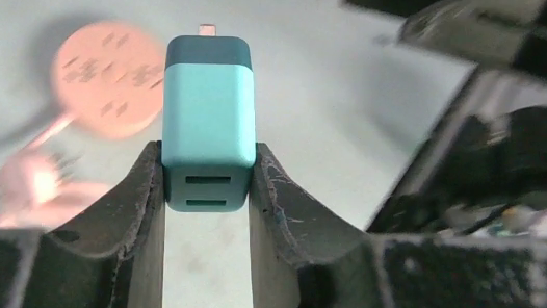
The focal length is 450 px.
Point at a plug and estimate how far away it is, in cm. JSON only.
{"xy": [209, 121], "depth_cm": 12.4}
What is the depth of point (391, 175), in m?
0.492
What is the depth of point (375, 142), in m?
0.502
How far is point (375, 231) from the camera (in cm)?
45.8
